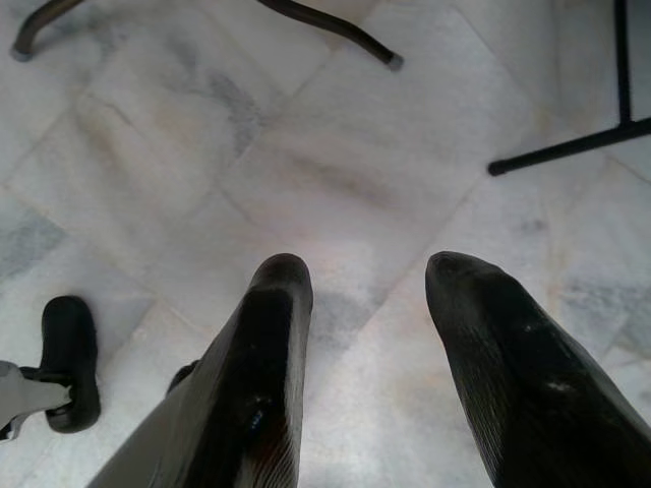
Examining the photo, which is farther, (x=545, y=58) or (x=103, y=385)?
(x=545, y=58)

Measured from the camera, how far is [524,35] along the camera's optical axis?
80.3 cm

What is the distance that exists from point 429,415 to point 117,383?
491 mm

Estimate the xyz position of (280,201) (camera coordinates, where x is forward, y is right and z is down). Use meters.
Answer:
(0.692, -0.078, -0.066)

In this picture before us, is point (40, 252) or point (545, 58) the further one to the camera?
point (545, 58)

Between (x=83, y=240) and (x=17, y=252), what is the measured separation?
0.10 meters

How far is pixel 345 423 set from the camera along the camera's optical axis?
644 millimetres

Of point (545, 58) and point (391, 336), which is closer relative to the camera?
point (391, 336)

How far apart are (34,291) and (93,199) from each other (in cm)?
17.0

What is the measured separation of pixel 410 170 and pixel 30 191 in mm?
634

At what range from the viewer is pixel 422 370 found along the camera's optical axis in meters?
0.66

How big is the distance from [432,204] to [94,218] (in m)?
0.56

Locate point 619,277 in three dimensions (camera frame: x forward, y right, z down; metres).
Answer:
(0.700, 0.500, 0.061)

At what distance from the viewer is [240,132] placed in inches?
27.59

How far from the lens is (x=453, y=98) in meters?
0.74

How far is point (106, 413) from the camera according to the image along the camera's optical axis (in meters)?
0.63

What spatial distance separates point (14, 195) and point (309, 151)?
19.23 inches

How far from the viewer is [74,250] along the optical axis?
66.0 centimetres

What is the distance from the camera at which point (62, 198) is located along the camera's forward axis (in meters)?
0.67

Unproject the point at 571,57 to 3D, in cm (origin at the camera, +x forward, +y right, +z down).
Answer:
(81.2, 48.5, -36.5)

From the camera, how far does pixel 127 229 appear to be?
0.67 metres
